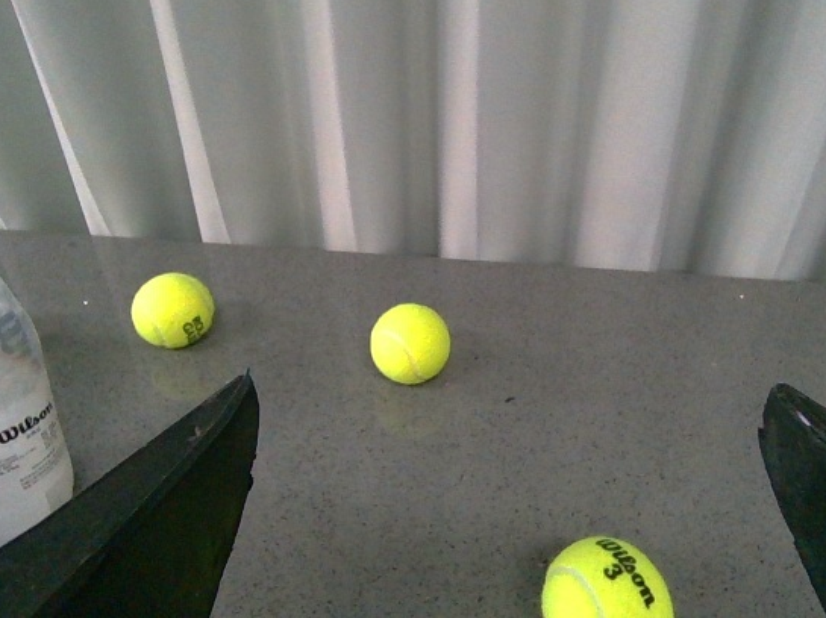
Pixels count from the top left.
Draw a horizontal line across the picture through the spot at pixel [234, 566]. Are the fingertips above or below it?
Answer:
above
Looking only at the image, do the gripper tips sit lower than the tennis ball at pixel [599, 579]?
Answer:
no
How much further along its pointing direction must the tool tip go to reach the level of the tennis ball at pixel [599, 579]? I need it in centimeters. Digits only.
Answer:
10.5
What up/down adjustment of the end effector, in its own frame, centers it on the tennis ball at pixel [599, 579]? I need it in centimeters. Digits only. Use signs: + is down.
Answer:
22.0
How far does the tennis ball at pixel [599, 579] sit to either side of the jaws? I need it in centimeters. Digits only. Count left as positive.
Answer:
-6.6
